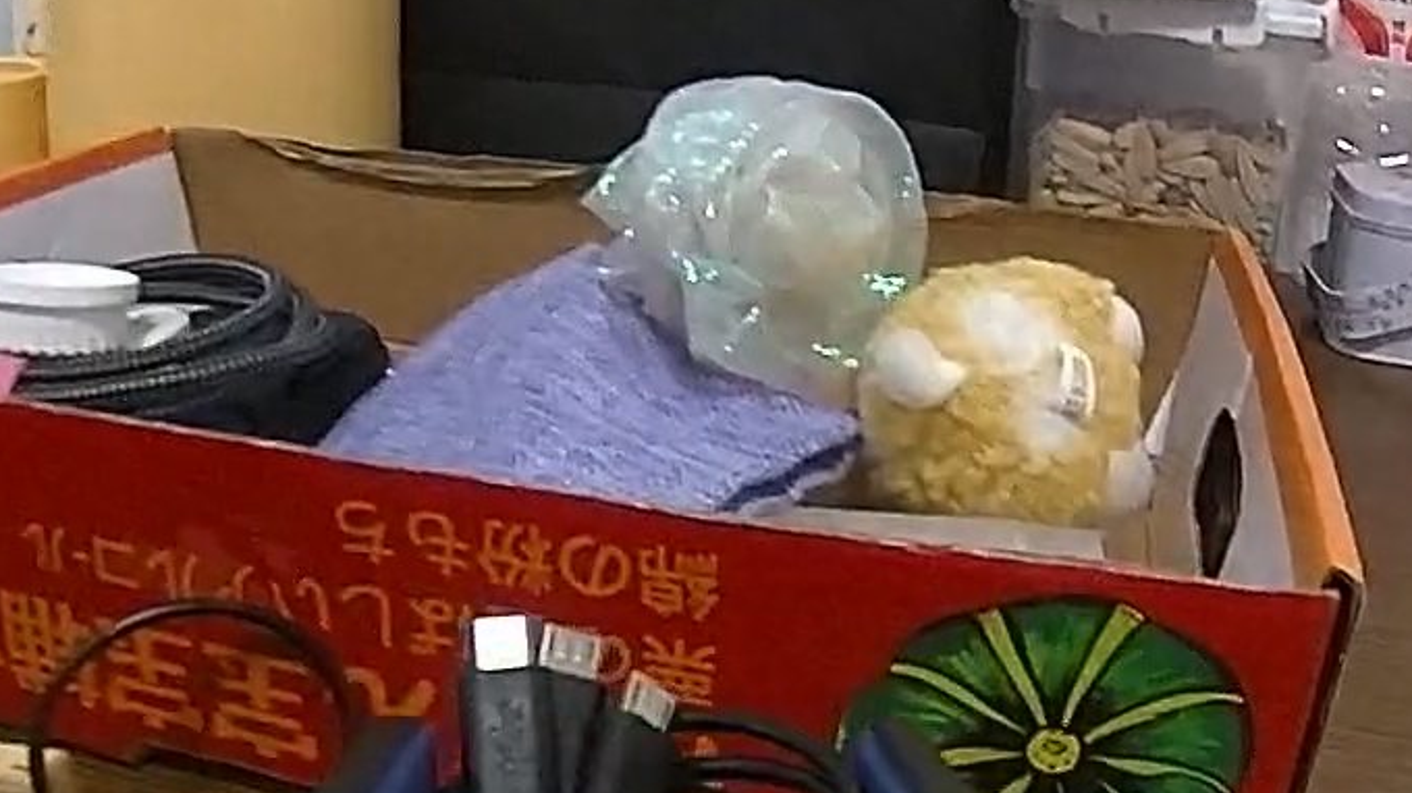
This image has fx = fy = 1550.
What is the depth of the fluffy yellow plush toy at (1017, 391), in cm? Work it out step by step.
Physical size ≈ 5.4 cm
Endpoints: (858, 391), (1141, 391)
Size in pixels = 1141 − 858 = 283 px
Depth = focal length × physical size / size in pixels = 1550 × 5.4 / 283 = 29.6 cm
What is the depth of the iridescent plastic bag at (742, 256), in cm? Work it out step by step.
Physical size ≈ 5.8 cm
Endpoints: (691, 351), (832, 90)
Size in pixels = √((832 − 691)² + (351 − 90)²) = 297 px
Depth = focal length × physical size / size in pixels = 1550 × 5.8 / 297 = 30.3 cm
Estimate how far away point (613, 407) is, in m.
0.290
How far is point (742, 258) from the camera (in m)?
0.297
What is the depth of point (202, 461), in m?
0.232
